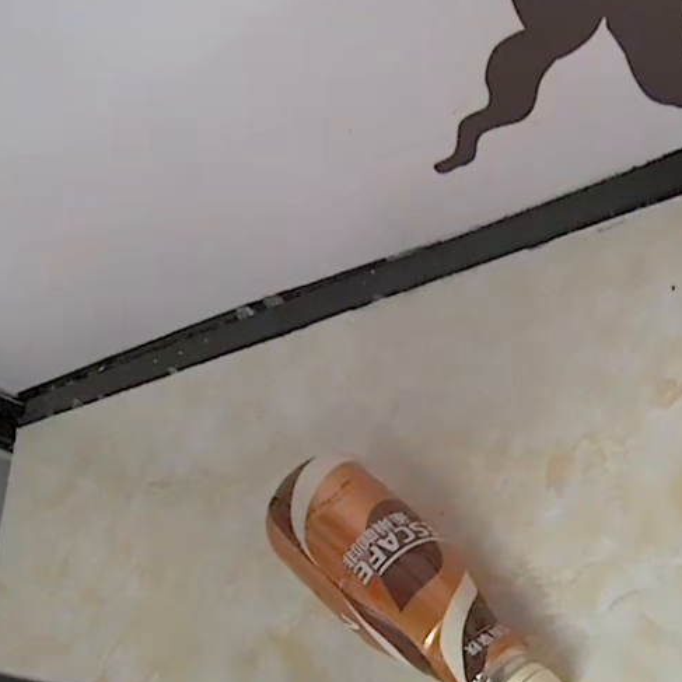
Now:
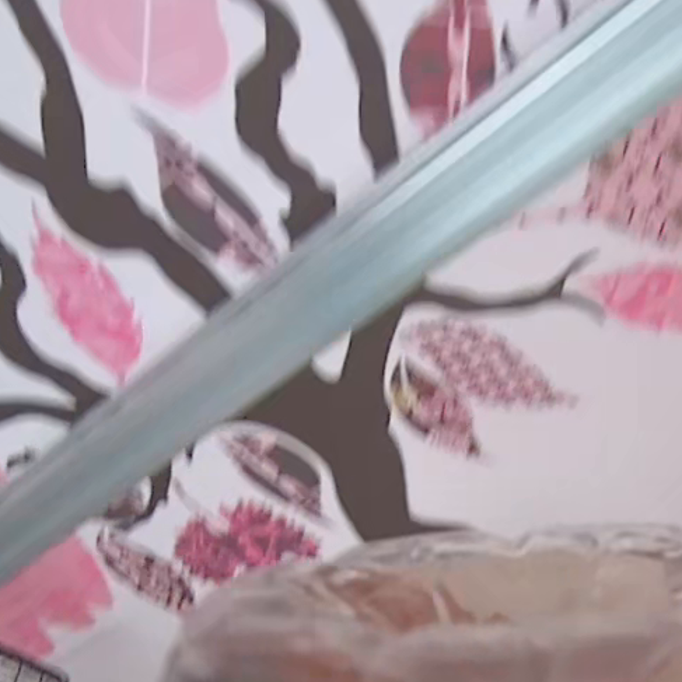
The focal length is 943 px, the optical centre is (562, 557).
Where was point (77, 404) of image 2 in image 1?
out of view
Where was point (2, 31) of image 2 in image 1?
out of view
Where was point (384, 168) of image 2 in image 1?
out of view
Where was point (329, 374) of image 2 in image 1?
out of view
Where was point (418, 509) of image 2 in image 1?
out of view
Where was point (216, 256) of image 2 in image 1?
out of view
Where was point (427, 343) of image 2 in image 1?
out of view
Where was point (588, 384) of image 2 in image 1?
out of view
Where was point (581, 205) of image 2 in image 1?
out of view
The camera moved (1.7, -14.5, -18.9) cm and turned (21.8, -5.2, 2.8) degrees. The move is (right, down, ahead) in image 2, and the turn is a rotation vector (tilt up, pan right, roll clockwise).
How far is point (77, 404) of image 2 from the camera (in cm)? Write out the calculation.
Match in image 1: out of view, so can't triangulate
Depth ~ 46.1 cm
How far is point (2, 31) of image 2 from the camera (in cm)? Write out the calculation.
Match in image 1: out of view, so can't triangulate
Depth ~ 32.6 cm
